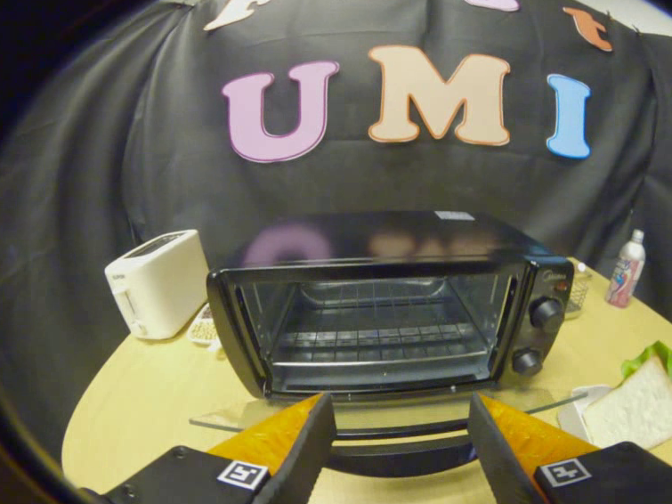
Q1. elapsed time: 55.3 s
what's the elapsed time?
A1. 55.3 s

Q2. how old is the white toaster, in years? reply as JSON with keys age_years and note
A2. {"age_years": null, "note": "can't tell the toaster's age from a photo"}

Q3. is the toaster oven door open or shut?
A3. The toaster oven door is open, folded down toward the camera.

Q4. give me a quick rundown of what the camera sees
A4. A black toaster oven sits on a light wood-coloured table, with a white toaster to its left and a bottle and some bread with something leafy green to its right. Behind it is a dark cloth backdrop with colourful letters, including a large U, M and I. Two gripper fingers with orange parts reach in from the bottom edge.

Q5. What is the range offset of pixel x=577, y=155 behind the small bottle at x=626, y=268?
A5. 18.4 cm

